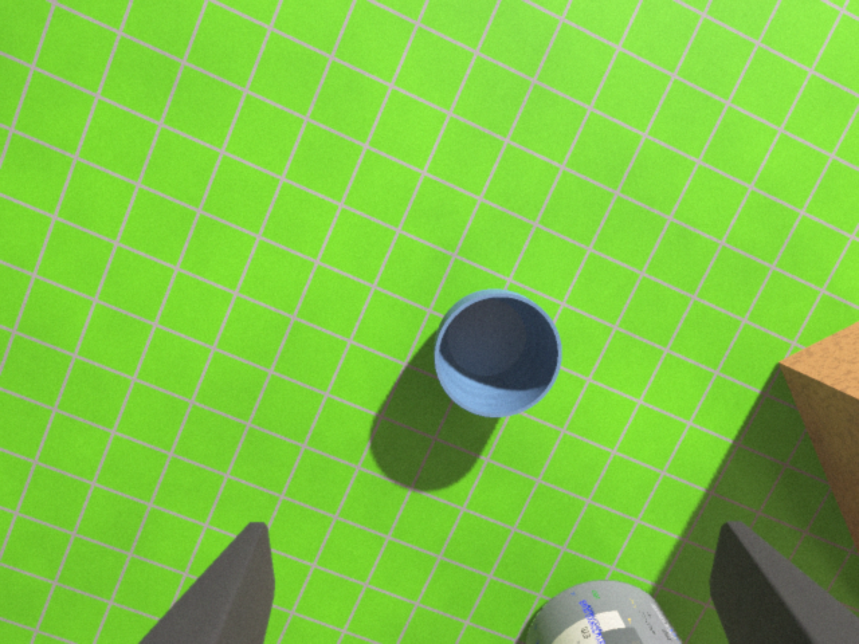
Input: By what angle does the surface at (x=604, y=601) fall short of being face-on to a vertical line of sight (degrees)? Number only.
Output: 90
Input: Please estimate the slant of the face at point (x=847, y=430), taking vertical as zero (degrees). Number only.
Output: 0
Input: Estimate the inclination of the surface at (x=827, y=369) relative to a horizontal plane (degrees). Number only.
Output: 90
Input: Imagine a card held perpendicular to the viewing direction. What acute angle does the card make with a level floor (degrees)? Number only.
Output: 12
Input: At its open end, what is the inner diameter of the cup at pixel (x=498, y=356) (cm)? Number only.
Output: 4.3
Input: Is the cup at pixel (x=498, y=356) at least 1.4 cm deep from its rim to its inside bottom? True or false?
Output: true
